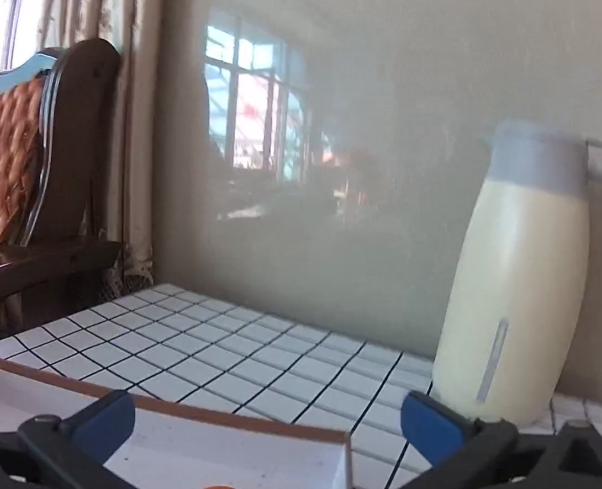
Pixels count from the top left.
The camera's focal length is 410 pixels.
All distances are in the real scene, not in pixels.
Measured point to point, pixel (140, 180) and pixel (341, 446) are 54.6 cm apart.
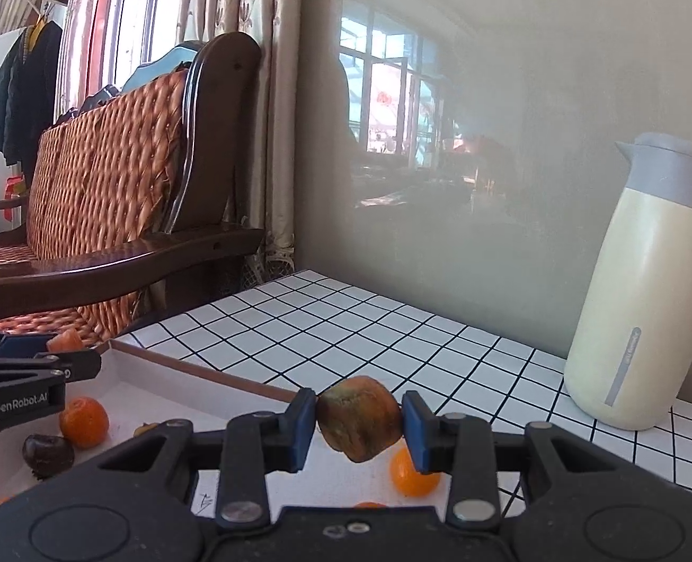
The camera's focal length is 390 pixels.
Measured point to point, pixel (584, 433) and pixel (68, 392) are 46.1 cm apart.
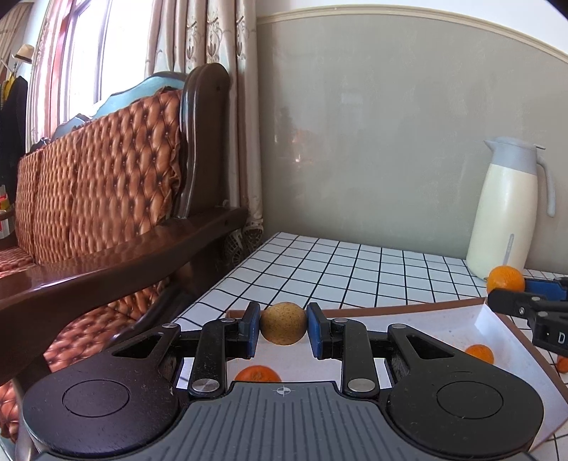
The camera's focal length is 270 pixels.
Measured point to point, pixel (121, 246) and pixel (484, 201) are 63.7 cm apart.
